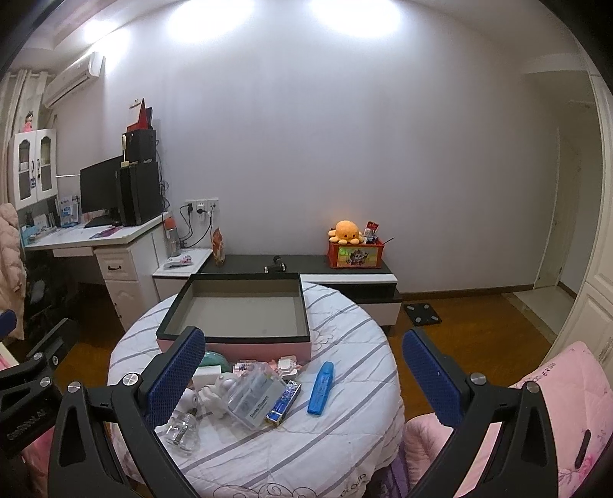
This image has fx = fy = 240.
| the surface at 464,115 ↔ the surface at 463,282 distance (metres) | 1.45 |
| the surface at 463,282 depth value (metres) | 1.79 |
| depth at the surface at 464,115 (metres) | 1.21 |
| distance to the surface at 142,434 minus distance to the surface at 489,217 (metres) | -1.51 |
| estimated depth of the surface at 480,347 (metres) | 1.24 |
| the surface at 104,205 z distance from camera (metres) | 1.22 |
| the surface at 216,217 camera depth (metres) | 1.49 |
